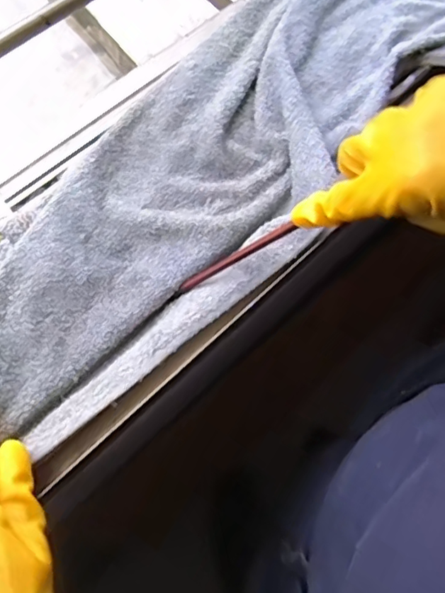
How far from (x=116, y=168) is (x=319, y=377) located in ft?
3.621

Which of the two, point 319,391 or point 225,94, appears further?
point 319,391

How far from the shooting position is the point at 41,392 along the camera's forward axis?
0.358 m

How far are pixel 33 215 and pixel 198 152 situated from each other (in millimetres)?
133

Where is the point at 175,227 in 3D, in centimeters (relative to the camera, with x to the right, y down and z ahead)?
(-3.5, -5.1, 39.1)

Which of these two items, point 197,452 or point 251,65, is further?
point 197,452

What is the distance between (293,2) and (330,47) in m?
0.051

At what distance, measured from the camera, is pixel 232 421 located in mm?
1409

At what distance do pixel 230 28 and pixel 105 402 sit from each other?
32.3 cm

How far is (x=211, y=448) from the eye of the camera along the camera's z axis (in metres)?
1.407

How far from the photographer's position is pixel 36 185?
412 mm

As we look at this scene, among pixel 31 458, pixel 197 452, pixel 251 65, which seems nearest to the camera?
pixel 31 458

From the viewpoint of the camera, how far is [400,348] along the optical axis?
4.496ft

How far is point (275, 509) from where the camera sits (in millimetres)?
1427

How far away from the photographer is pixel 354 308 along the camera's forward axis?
4.417 ft

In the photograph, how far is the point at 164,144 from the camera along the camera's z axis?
0.411 metres

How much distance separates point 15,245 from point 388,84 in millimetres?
318

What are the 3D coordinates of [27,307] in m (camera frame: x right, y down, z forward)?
(-0.130, 0.006, 0.358)

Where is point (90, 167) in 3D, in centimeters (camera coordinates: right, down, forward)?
(-9.9, -9.6, 38.9)

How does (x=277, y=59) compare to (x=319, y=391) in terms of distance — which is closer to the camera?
(x=277, y=59)

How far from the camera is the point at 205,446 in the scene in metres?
1.403

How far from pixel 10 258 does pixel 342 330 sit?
1.114 metres

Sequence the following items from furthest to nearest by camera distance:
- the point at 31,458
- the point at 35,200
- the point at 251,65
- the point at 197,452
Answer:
the point at 197,452, the point at 251,65, the point at 35,200, the point at 31,458
